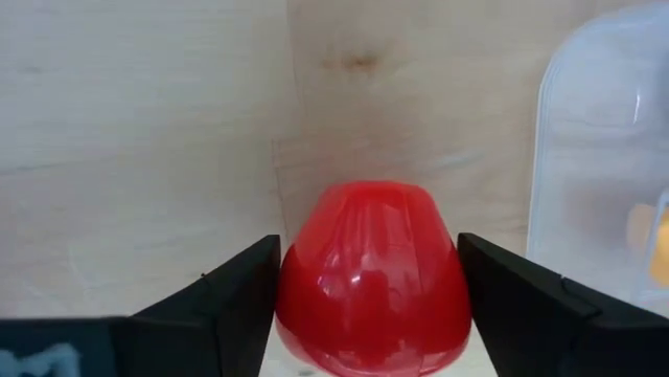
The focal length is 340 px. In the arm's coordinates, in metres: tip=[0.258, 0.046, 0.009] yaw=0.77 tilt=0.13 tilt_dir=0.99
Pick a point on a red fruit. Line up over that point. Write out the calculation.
Red fruit: at (374, 315)
Spot straight below the gripper: (369, 247)
Error right in the image ~ -0.006 m
Error up in the image ~ 0.001 m
Image right, in the arm's axes = (cos(yaw), sin(yaw)) = (cos(0.77), sin(0.77)) = (0.718, 0.696)
Image up, in the arm's axes = (-sin(yaw), cos(yaw)) = (-0.696, 0.718)
Move = error right * image right + error up * image up = -0.006 * (0.718, 0.696) + 0.001 * (-0.696, 0.718) = (-0.005, -0.003) m
New position = tip + move = (0.258, 0.046) + (-0.005, -0.003) = (0.253, 0.043) m
Distance to move = sqrt((-0.005)**2 + (-0.003)**2) = 0.006 m
Lined up already (within 0.02 m)? 0.006 < 0.02, so yes
